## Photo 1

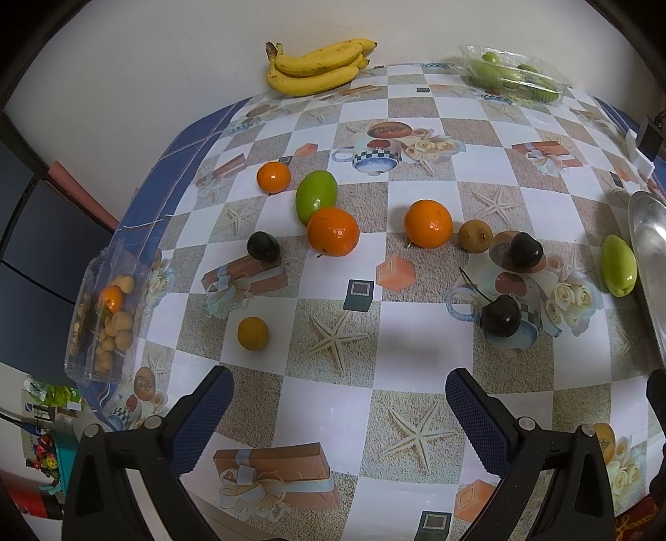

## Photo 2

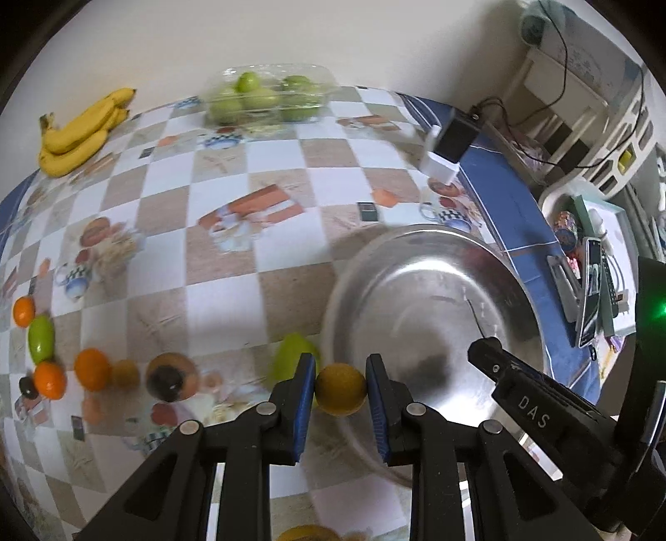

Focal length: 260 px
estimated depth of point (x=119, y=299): 17.5 centimeters
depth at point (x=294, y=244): 22.8 centimeters
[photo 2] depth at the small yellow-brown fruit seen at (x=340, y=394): 10.3 centimeters
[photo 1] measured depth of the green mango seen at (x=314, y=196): 20.4 centimeters
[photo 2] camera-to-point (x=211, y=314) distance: 19.1 centimeters
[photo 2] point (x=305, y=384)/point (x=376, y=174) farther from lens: point (x=376, y=174)
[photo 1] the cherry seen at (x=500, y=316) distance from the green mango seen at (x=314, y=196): 16.8 centimeters
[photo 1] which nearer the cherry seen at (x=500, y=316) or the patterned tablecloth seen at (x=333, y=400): the cherry
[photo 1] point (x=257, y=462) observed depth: 15.5 centimeters
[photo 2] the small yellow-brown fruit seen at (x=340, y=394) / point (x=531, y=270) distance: 33.6 centimeters
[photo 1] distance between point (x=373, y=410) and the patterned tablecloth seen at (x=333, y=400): 2.9 centimeters
